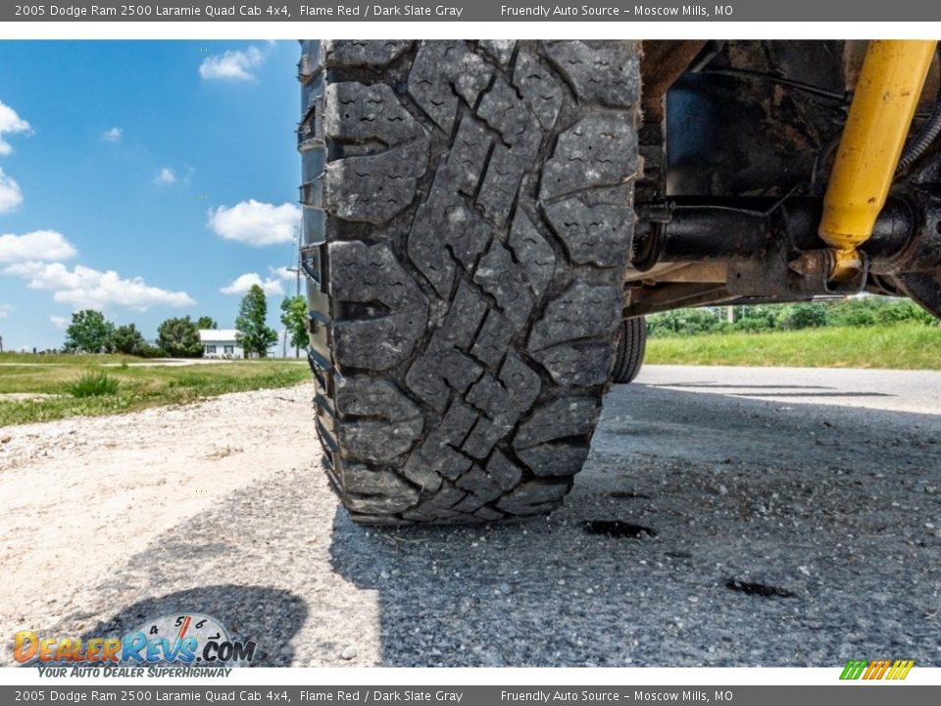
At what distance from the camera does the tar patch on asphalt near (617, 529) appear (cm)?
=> It's about 92.7 cm away.
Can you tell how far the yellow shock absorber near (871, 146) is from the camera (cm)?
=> That's 79.3 cm.
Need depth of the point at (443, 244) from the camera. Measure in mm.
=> Looks like 711 mm.
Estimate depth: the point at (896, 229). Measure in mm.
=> The point at (896, 229) sits about 925 mm away.
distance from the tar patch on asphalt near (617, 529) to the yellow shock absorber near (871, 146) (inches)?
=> Roughly 19.2 in in a straight line.
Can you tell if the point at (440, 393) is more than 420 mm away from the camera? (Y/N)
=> Y
